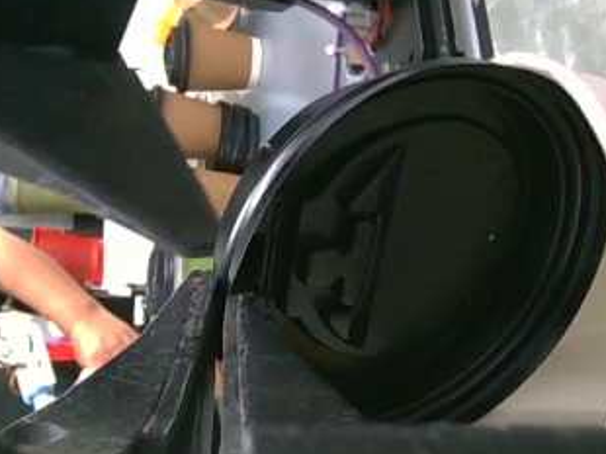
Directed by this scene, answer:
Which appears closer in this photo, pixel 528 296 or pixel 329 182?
pixel 329 182

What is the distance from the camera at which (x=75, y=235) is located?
248.2cm

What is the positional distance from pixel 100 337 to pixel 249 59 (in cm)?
47.1

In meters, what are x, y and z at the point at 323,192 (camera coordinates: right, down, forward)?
(0.004, -0.007, 0.147)

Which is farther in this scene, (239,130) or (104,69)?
(239,130)

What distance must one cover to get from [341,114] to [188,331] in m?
0.050

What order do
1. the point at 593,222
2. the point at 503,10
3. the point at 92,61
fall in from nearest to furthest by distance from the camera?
1. the point at 593,222
2. the point at 92,61
3. the point at 503,10

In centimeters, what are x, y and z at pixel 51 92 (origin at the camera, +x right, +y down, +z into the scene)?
(-6.4, -3.4, 19.1)

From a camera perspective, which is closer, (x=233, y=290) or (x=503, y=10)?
(x=233, y=290)

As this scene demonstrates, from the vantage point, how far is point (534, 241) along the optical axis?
17.4cm

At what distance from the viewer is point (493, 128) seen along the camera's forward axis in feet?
0.510

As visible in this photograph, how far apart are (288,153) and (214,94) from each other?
0.842 meters

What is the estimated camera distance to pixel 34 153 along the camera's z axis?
17.5 cm

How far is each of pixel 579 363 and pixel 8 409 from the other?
38.49 inches

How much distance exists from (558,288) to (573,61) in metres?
0.185

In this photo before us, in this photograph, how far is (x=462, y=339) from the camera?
0.582ft

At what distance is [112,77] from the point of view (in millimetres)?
207

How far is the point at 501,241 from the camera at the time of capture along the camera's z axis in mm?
173

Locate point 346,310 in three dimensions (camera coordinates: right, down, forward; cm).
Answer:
(0.9, 1.7, 16.3)

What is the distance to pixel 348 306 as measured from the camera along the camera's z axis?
6.41 inches

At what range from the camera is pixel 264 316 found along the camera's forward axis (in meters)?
0.116

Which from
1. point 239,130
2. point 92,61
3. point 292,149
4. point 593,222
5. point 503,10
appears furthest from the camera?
point 239,130

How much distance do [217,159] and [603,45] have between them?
1.989ft
